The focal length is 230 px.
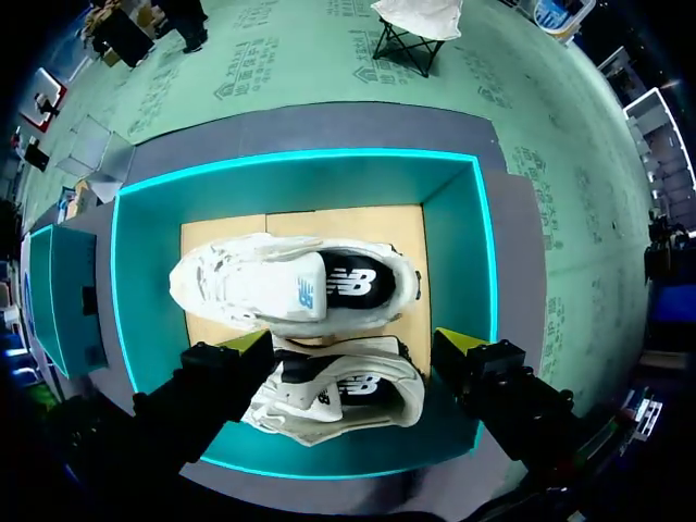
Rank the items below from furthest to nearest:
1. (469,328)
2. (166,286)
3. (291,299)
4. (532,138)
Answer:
(532,138) > (166,286) > (469,328) > (291,299)

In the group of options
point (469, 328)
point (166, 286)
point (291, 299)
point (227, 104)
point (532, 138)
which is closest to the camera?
point (291, 299)

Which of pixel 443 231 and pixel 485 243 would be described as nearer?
pixel 485 243

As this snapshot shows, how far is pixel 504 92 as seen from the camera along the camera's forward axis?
4.305 feet

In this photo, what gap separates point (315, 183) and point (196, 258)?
0.430 feet

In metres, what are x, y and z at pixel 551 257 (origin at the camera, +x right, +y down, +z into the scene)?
(1.402, 0.049, 1.181)

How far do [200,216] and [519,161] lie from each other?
178.4 centimetres

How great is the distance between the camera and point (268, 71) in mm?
1176

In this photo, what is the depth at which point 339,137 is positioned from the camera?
1.129 meters

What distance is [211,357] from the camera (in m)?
0.065

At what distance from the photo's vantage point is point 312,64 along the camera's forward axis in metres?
1.201

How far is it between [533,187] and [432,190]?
0.952 feet

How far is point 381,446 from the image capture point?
0.641 feet

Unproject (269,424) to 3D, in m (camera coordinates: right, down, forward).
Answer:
(-0.087, 0.181, 0.177)

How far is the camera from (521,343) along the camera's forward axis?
1.017 ft

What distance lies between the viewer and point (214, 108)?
3.680 feet

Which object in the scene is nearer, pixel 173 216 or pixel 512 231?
pixel 173 216

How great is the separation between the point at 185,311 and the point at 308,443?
0.248 metres

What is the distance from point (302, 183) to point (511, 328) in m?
0.389

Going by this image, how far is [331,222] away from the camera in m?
0.291

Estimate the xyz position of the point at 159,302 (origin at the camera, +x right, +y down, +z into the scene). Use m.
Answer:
(-0.245, 0.066, 0.210)

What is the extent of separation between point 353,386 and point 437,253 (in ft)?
0.605

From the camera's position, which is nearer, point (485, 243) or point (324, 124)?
point (485, 243)
